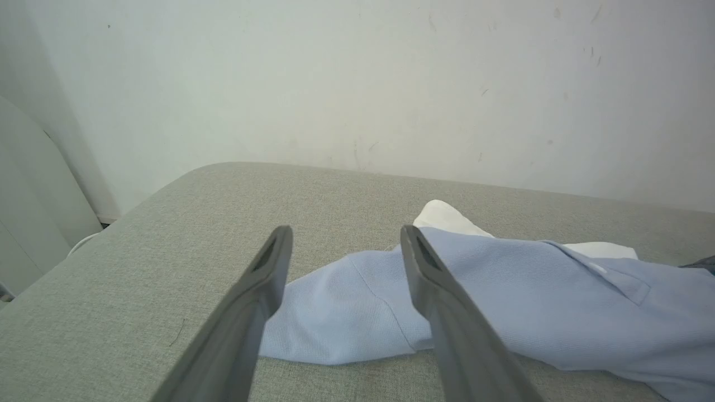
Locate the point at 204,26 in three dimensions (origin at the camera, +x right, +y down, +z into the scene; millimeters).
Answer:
(-297, -335, 535)

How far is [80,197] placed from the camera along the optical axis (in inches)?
31.80

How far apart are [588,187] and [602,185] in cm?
2.8

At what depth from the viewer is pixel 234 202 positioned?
1.198ft

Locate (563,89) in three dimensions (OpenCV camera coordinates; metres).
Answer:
(0.384, -0.195, 0.495)

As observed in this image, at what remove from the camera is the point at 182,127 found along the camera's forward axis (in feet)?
2.185

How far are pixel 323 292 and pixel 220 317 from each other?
0.154 meters

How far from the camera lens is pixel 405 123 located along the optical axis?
1.895 ft

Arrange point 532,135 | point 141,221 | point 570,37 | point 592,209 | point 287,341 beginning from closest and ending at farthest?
1. point 287,341
2. point 141,221
3. point 592,209
4. point 570,37
5. point 532,135

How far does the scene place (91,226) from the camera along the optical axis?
2.791 feet

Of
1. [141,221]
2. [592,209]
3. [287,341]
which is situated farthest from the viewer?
[592,209]

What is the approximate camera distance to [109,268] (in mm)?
270

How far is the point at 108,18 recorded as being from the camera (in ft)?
1.813

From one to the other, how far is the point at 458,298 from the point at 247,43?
62.1 cm

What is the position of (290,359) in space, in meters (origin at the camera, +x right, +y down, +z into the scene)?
(-0.045, 0.114, 0.190)

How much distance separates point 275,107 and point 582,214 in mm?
581

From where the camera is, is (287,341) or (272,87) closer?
(287,341)

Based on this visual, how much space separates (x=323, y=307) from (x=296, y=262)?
0.071 meters

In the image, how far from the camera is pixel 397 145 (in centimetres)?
60.5

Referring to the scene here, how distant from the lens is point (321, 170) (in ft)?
1.598

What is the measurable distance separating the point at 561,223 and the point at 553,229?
2.7 centimetres

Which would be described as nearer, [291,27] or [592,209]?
[592,209]

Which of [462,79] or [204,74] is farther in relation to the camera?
[204,74]
